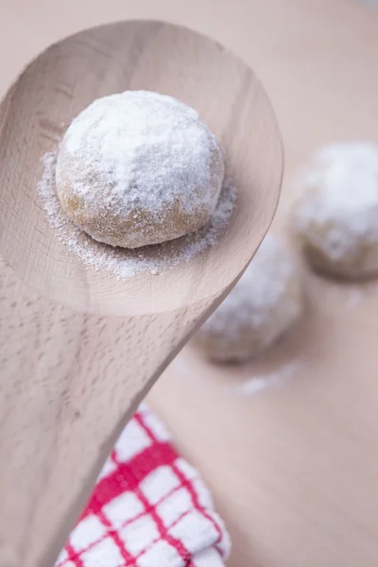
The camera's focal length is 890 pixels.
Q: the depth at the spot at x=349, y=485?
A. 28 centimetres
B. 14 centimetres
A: A
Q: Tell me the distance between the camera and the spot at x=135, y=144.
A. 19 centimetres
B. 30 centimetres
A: A
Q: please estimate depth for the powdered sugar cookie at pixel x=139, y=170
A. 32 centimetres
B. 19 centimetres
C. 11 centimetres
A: B
